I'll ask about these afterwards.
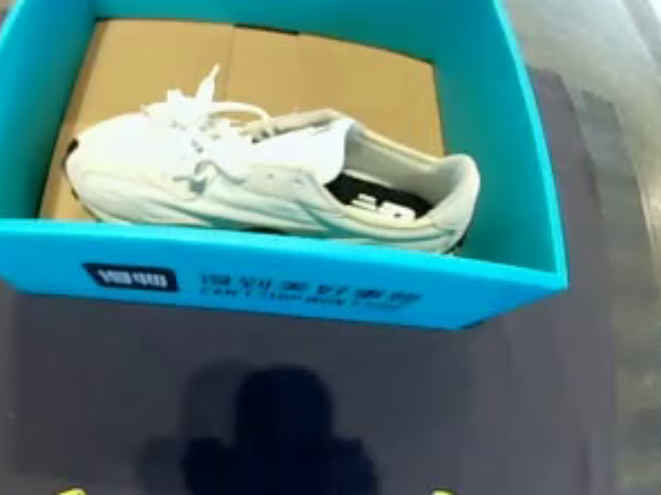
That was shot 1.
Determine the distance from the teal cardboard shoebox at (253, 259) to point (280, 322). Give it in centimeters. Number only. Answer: 12.5
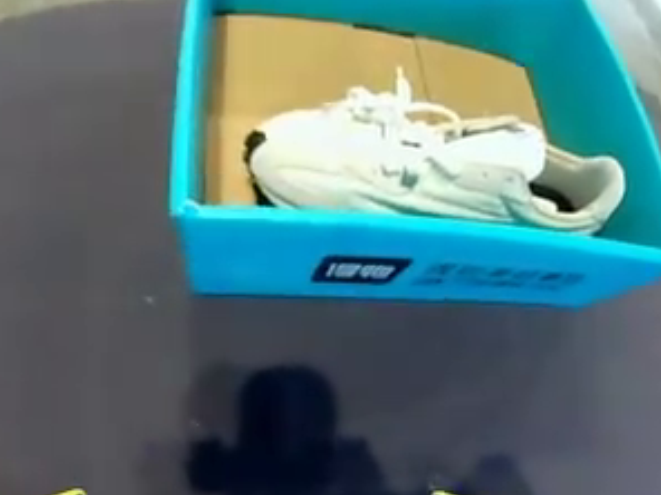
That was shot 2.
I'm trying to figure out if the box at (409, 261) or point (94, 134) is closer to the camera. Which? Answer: box at (409, 261)
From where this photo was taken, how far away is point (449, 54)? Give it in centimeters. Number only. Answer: 48.0
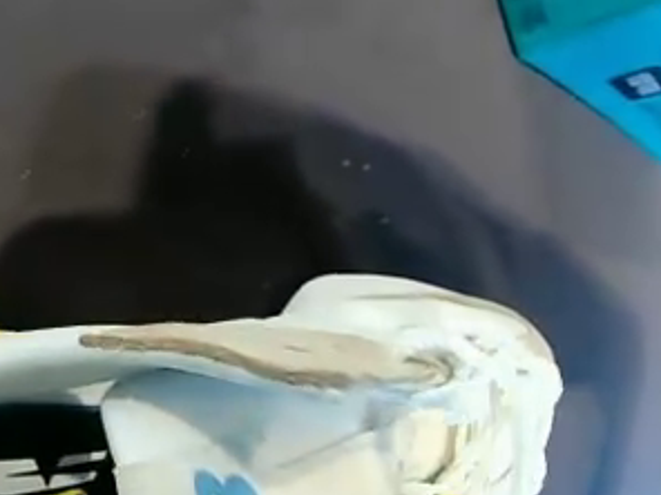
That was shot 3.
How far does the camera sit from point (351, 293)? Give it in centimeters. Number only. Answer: 19.0
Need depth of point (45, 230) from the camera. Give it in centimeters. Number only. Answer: 14.3
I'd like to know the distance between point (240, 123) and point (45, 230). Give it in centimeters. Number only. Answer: 8.9
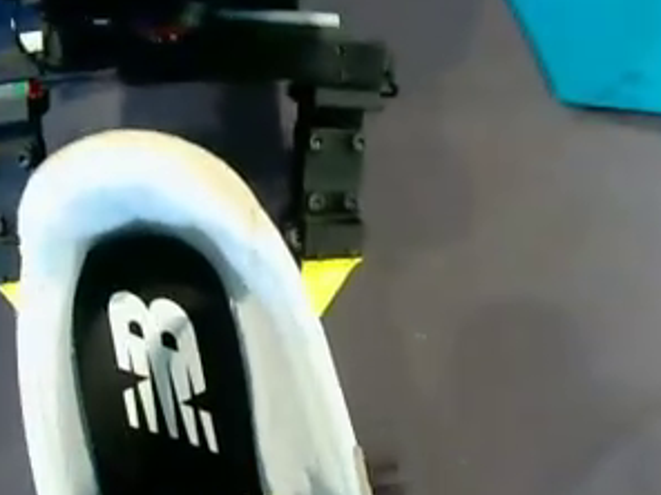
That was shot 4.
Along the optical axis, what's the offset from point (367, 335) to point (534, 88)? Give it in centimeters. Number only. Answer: 5.0
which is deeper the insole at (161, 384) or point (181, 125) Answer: point (181, 125)
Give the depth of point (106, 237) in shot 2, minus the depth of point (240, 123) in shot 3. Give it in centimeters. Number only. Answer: 14.9
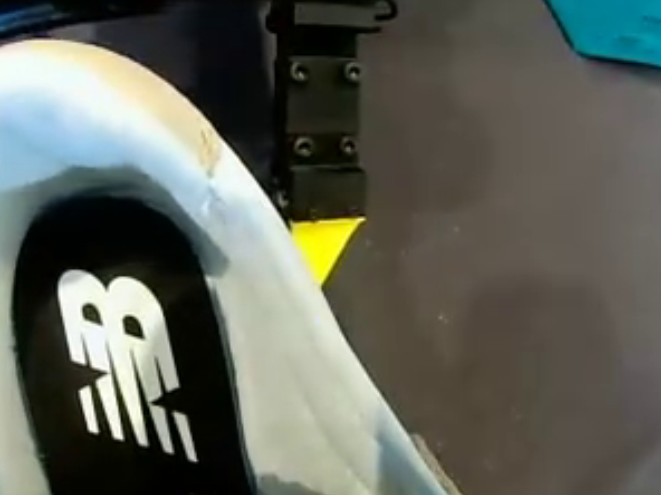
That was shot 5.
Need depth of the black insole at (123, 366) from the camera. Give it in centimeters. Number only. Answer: 11.4
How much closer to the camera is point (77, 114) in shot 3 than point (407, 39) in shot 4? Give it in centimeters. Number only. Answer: 8.3
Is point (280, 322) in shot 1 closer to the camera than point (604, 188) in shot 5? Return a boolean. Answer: False
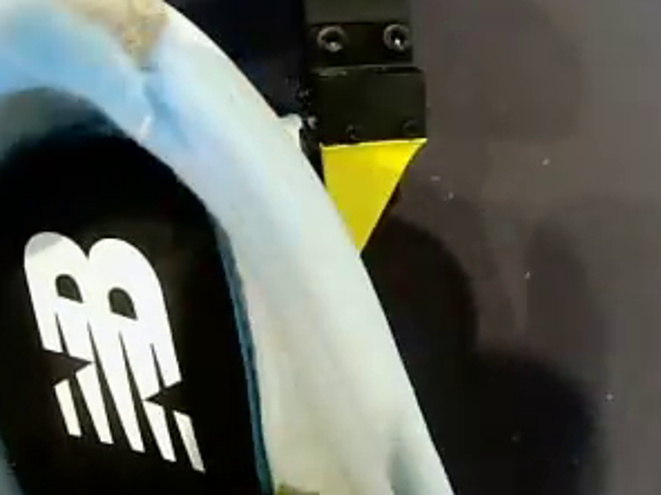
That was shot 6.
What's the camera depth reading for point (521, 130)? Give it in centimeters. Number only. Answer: 13.2
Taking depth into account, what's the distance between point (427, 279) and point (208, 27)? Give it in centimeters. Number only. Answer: 10.1
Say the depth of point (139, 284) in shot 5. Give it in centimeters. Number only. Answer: 11.9
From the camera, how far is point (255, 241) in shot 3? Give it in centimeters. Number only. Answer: 18.7
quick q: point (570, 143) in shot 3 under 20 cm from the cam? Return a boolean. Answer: False
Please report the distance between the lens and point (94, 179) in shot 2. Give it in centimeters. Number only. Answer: 35.3
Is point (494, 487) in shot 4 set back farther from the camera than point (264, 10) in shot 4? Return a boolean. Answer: True
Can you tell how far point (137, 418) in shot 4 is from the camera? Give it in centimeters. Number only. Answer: 13.6
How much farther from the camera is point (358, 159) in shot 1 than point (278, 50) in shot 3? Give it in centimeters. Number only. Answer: 13.9
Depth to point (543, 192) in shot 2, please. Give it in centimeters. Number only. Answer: 38.8
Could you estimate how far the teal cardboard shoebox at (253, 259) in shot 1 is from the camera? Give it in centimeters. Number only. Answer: 23.9
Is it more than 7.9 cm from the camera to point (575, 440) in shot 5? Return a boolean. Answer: True
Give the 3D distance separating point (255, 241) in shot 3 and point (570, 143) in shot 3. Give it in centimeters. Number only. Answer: 29.5
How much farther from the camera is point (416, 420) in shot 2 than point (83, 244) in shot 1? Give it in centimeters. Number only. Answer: 12.8
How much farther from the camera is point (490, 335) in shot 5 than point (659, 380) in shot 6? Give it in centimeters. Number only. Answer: 4.7
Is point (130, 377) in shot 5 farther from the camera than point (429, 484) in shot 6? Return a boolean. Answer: True
